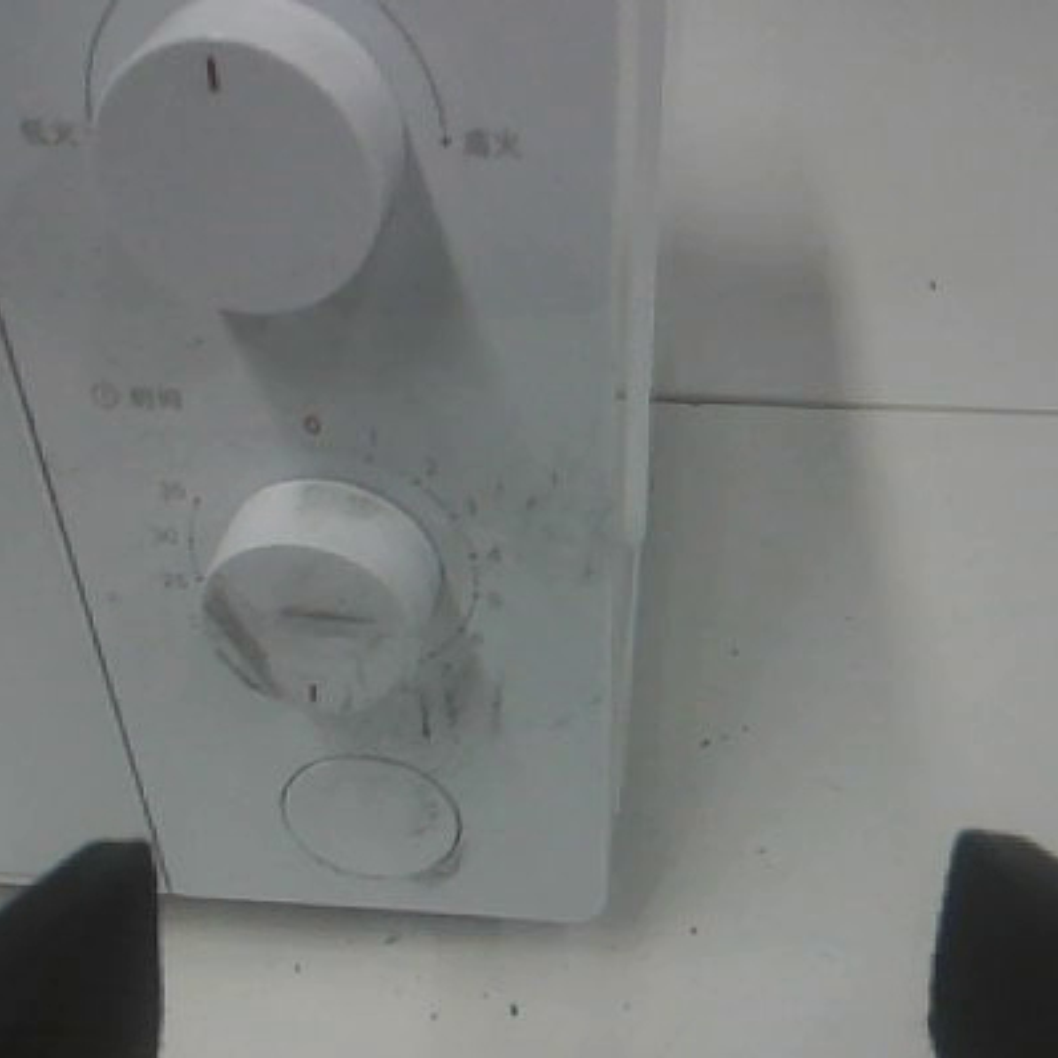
Picture-wise, does getting the round white knob located at (x=322, y=594) to the flat round button located at (x=368, y=817) require moving it down or up?
down
Can you tell me if the flat round button located at (x=368, y=817) is too wide for a gripper that opens to 20 millimetres?
Yes
Is the round white knob located at (x=322, y=594) thinner than 20 millimetres in width?
No
Should the round white knob located at (x=322, y=594) go left or right if it is to be horizontally centred in this photo?
right
